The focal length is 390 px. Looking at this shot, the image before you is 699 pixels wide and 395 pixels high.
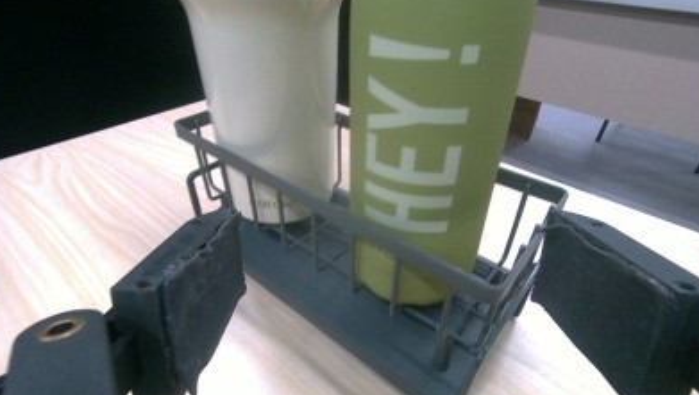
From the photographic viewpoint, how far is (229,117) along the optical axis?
0.727ft

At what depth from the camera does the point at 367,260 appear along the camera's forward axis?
7.73 inches

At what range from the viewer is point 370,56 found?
0.14 m

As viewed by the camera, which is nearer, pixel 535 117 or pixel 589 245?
pixel 589 245

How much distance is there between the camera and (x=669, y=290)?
0.209 feet

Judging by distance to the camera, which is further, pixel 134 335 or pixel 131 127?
pixel 131 127

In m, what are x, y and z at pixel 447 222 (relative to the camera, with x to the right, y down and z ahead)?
(0.043, 0.011, 0.169)

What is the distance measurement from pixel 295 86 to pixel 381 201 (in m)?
0.09

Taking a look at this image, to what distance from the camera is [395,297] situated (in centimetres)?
19.4

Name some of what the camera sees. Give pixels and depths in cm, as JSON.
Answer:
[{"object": "tumbler", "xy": [270, 75], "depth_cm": 20.5}, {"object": "basket", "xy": [474, 283], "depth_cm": 14.7}]

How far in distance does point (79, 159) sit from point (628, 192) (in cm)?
192.9

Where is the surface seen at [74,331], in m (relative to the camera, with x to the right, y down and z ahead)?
(-0.041, 0.020, 0.058)

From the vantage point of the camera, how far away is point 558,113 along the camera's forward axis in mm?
2279

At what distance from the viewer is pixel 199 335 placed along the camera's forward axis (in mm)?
75

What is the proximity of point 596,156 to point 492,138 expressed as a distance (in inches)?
82.02

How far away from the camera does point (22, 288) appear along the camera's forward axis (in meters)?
0.27

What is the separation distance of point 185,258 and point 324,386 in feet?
0.58
